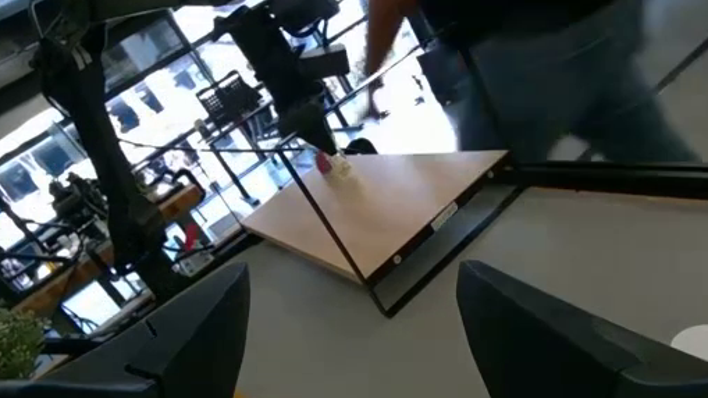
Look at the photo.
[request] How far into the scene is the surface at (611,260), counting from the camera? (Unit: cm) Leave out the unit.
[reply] 30.0
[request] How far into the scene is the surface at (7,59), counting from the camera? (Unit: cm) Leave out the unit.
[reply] 220.0
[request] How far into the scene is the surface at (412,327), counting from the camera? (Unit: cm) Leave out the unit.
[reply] 34.6
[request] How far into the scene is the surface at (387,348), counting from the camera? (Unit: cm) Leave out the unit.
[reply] 34.0
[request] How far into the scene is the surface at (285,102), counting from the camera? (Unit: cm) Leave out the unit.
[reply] 53.9
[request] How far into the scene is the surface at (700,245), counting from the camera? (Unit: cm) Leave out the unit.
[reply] 27.4
